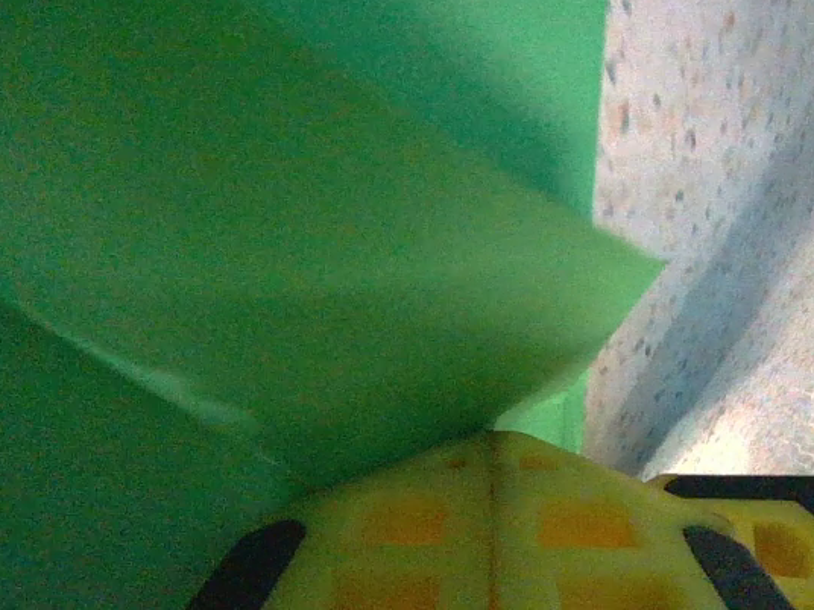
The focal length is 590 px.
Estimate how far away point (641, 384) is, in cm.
12.9
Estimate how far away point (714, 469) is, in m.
0.20
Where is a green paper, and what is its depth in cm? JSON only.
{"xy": [228, 219], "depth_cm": 4.9}
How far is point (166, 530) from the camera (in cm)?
5.5
